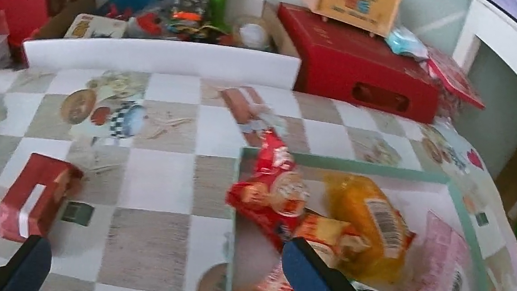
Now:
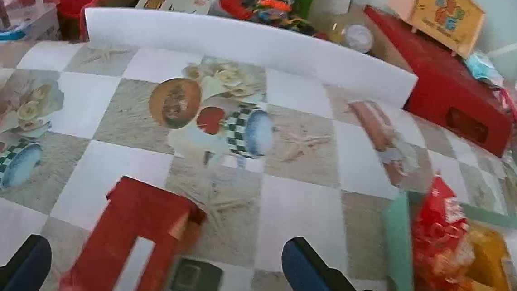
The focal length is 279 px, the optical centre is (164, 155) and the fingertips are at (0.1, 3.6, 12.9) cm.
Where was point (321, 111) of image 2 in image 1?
[191, 100]
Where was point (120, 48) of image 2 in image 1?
[47, 72]
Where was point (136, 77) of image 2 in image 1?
[54, 92]
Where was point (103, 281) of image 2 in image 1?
[15, 209]
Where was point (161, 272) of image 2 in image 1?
[47, 201]
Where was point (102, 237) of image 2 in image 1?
[17, 186]
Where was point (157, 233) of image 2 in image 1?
[48, 181]
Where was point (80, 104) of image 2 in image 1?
[18, 114]
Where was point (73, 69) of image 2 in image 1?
[14, 90]
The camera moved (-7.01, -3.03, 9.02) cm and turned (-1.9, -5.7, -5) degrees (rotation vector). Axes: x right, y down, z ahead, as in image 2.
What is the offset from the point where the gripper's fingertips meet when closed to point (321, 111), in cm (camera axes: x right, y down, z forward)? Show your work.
Same point in image 1: (191, 100)
Lens distortion: too large to triangulate
Depth ≈ 21.1 cm
Right of the camera ≈ 13.6 cm
Down from the camera ≈ -3.8 cm
From the fingertips = (right, down, depth) - fingertips = (13.6, -3.8, 21.1) - (0.1, 3.6, 12.9) = (13.5, -7.4, 8.2) cm
If I closed now, would that point be between the fingertips? no
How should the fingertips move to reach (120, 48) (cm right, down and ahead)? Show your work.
Same point in image 1: (47, 72)
Lens distortion: too large to triangulate
Depth ≈ 26.2 cm
Right of the camera ≈ -4.3 cm
Down from the camera ≈ -10.6 cm
From the fingertips = (right, down, depth) - fingertips = (-4.3, -10.6, 26.2) - (0.1, 3.6, 12.9) = (-4.4, -14.2, 13.3) cm
If I closed now, would that point be between the fingertips? no
